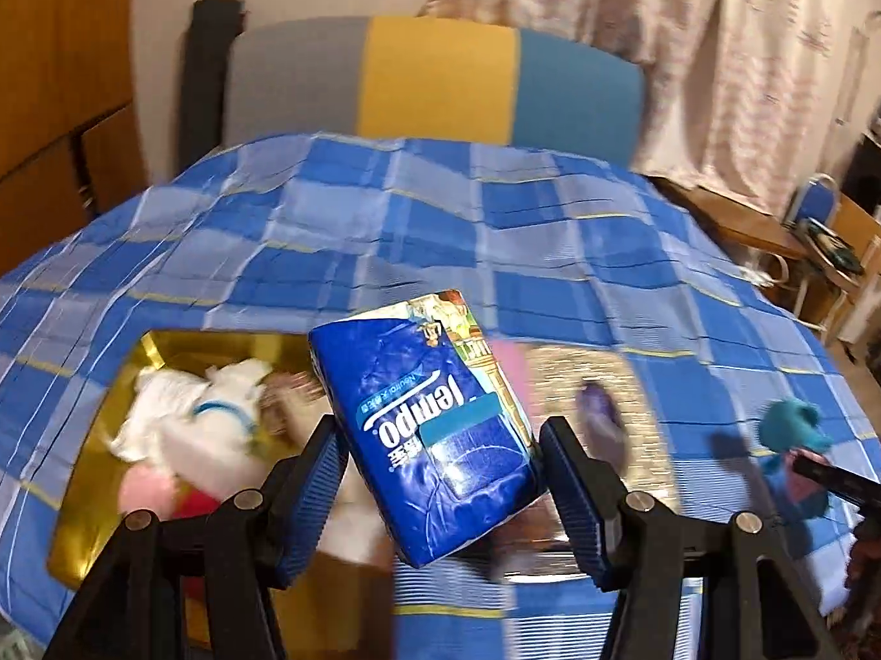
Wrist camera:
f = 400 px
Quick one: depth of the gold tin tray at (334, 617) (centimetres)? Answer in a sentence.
The z-distance from the camera to the gold tin tray at (334, 617) is 21.3 centimetres.
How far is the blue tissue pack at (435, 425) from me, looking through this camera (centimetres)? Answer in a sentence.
The blue tissue pack at (435, 425) appears at a camera distance of 10.4 centimetres.
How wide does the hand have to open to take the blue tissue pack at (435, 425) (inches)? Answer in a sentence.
For the blue tissue pack at (435, 425), the width is 1.9 inches.
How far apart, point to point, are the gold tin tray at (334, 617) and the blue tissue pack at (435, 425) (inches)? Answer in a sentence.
The distance from the gold tin tray at (334, 617) to the blue tissue pack at (435, 425) is 8.8 inches.
